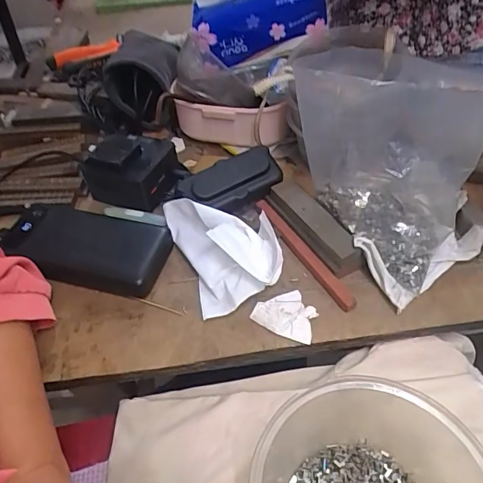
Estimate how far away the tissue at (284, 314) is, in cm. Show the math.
Edge pixels: (249, 315), (311, 338)
Real span ~ 5.7 cm
Apparent span = sqrt((311 - 249)**2 + (338 - 315)**2) = 66 px
Focal length ~ 440 px
Depth = focal length * real span / apparent span = 440 * 5.7 / 66 = 38.0 cm
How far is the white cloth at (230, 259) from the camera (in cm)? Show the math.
Edge pixels: (183, 198), (227, 315)
Real span ~ 11.4 cm
Apparent span = sqrt((227 - 183)**2 + (315 - 198)**2) = 125 px
Depth = focal length * real span / apparent span = 440 * 11.4 / 125 = 40.1 cm
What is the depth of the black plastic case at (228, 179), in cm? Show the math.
Edge pixels: (175, 198), (270, 153)
Real span ~ 10.6 cm
Apparent span = sqrt((270 - 175)**2 + (198 - 153)**2) = 105 px
Depth = focal length * real span / apparent span = 440 * 10.6 / 105 = 44.4 cm
